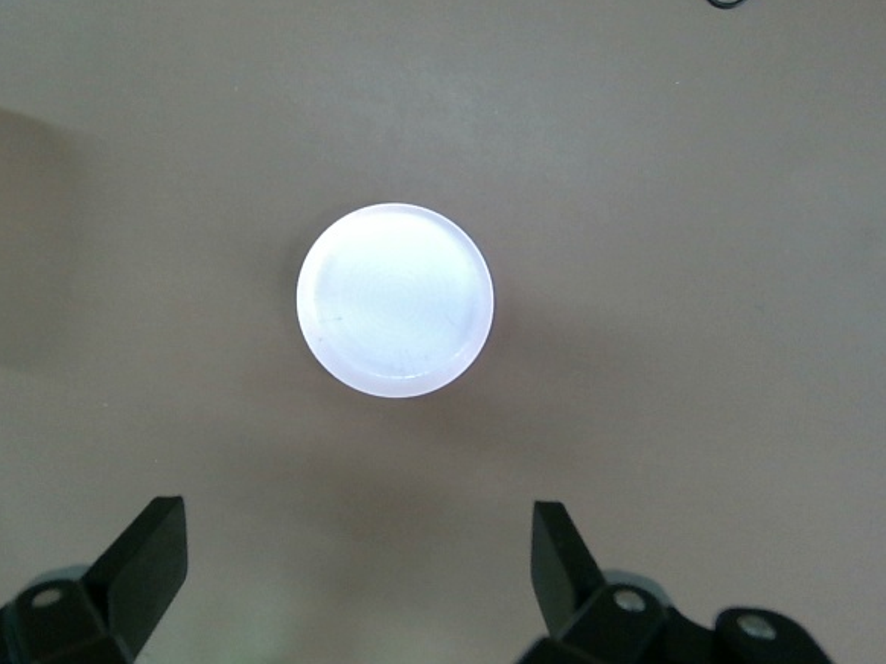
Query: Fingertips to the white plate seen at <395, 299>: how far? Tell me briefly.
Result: I'd put it at 40.3 centimeters.
